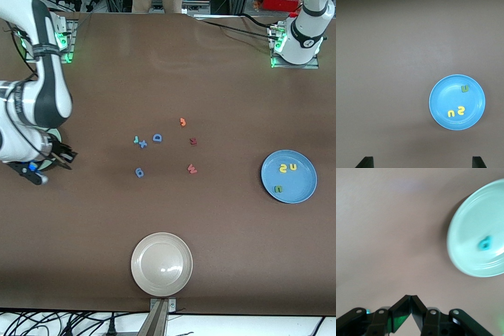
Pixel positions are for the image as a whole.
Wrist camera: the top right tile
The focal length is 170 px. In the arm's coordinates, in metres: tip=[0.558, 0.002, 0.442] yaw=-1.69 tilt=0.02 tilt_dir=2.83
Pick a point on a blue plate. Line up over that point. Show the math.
Blue plate: at (443, 92)
Going straight down, the gripper lands at: (431, 101)
Error right in the image ≈ 0.043 m
Error up in the image ≈ 0.029 m
Image right, in the arm's axes = (cos(yaw), sin(yaw)) = (cos(-1.69), sin(-1.69)) = (-0.119, -0.993)
Image up, in the arm's axes = (-sin(yaw), cos(yaw)) = (0.993, -0.119)
Move = error right · image right + error up · image up = 0.043 · (-0.119, -0.993) + 0.029 · (0.993, -0.119) = (0.024, -0.046) m
Goal = tip + move = (0.558, 0.002) + (0.024, -0.046) = (0.582, -0.044) m
Length of the move = √(0.024² + (-0.046)²) = 0.052 m
Lined up before moving (within 0.02 m)? 0.052 ≥ 0.02, so no
